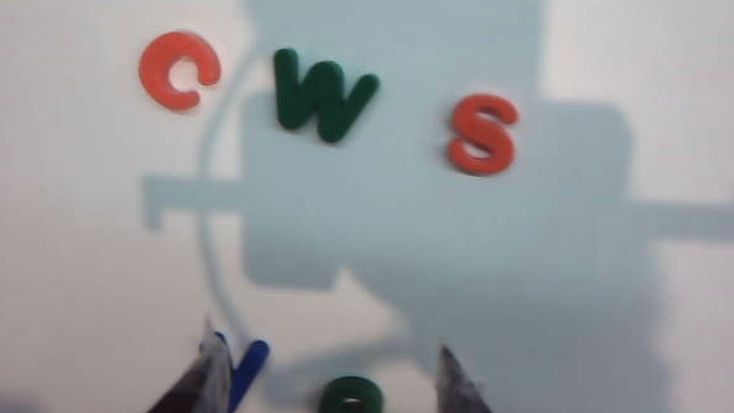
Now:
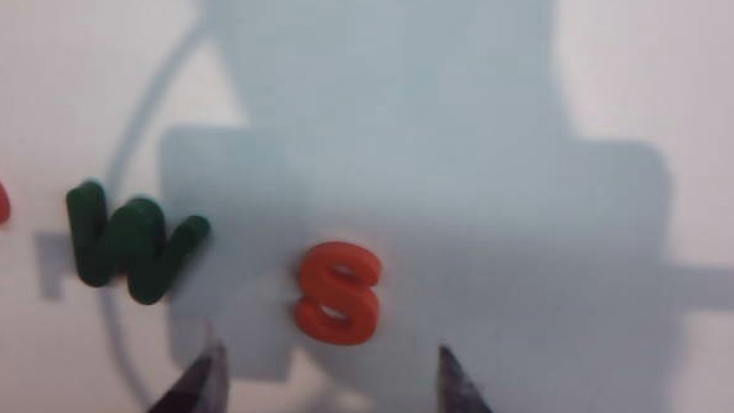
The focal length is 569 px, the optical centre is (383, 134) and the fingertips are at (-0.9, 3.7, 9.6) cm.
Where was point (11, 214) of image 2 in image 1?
[221, 75]
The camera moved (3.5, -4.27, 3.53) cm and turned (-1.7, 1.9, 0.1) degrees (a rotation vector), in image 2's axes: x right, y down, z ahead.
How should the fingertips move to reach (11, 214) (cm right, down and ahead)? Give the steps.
Match in image 1: (221, 75)
Lens distortion: small
Without the rotation = (221, 75) rotated by (1.7, -1.9, -0.1) degrees = (200, 57)
Shift in x = 200 − 11 = 189 px
Pixels from centre = 200 − 383 = -183 px
Depth = (focal length × move right − pixels from centre × move ahead) ÷ shift = (569 × 3.5 − (-183) × 3.53) ÷ 189 = (1991.5 − (-645.99)) ÷ 189 = 2637.49 ÷ 189 = 14.0 cm
Right of the camera = (x − centre x) × depth ÷ focal length = (11 − 383) × 14.0 ÷ 569 = -9.2 cm
Down from the camera = (y − centre y) × depth ÷ focal length = (214 − 134) × 14.0 ÷ 569 = 2.0 cm
Offset = (right, down, depth) − fingertips = (-9.2, 2.0, 14.0) − (-0.9, 3.7, 9.6) = (-8.3, -1.7, 4.4) cm
Between the fingers? no
